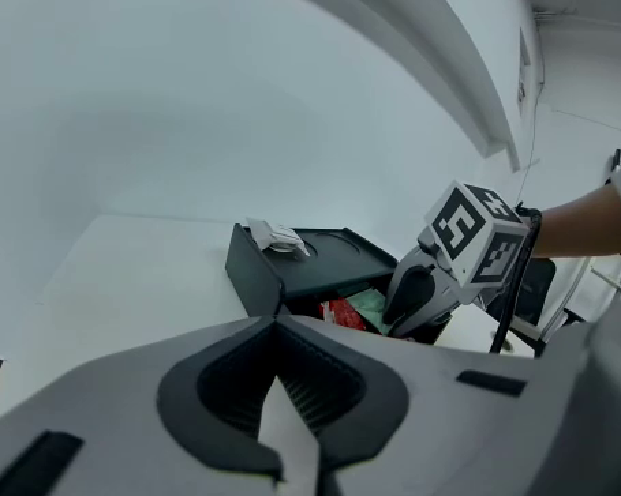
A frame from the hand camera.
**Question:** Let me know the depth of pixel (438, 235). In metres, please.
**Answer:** About 0.205 m.

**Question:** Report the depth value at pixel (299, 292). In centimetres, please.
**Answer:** 21.3 cm or so.

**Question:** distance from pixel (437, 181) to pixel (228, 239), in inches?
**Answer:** I get 38.3 in.

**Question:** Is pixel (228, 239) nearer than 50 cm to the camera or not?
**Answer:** yes

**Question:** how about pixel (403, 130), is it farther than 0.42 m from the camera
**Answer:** yes

